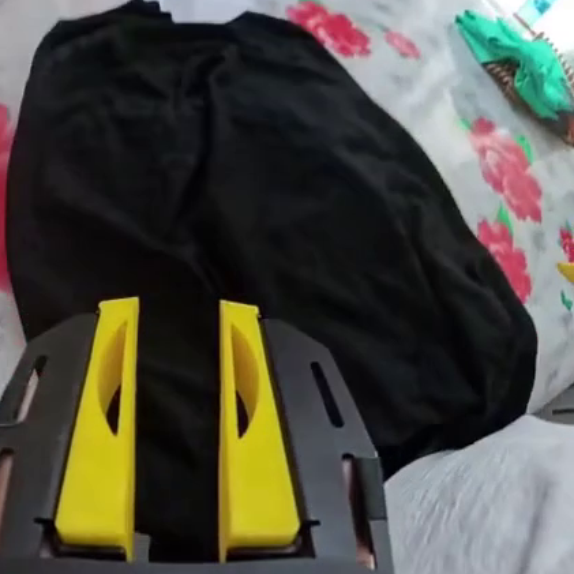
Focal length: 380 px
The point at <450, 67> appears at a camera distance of 68 cm.
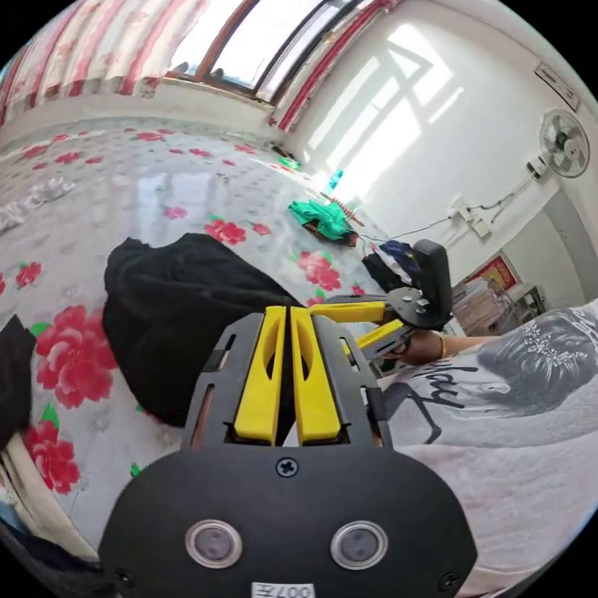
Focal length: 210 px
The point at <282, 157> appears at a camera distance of 171 cm.
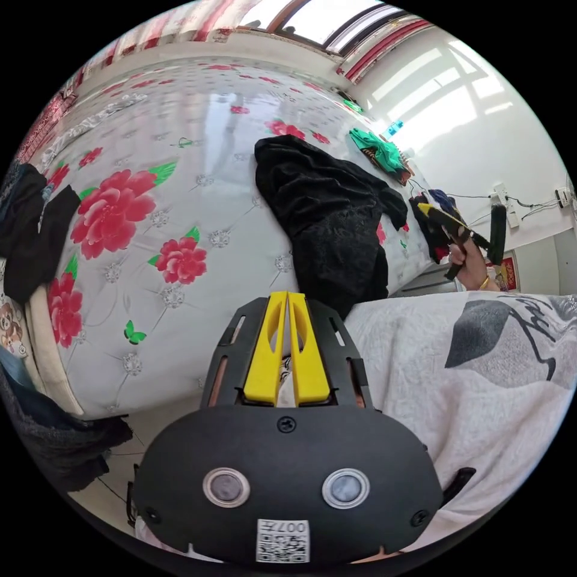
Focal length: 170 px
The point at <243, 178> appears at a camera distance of 31 cm.
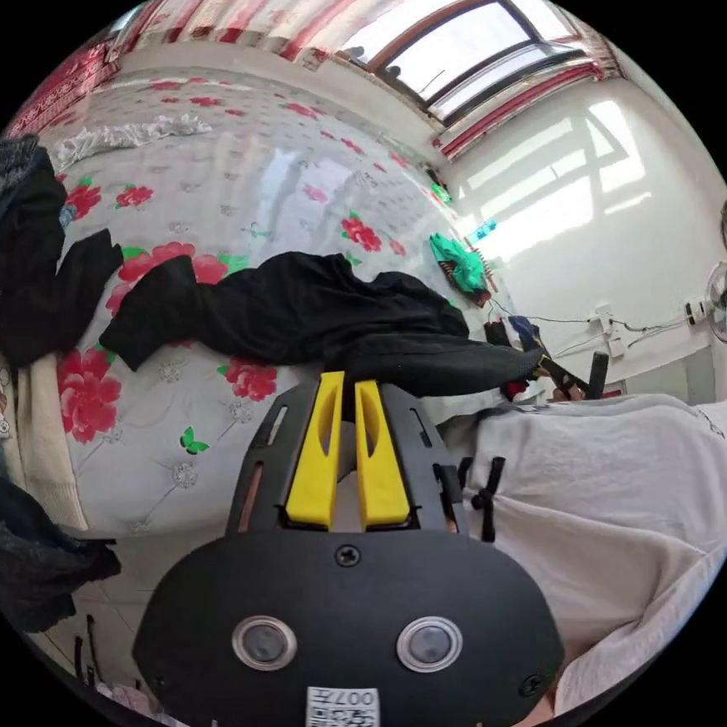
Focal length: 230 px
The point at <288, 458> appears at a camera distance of 7 cm.
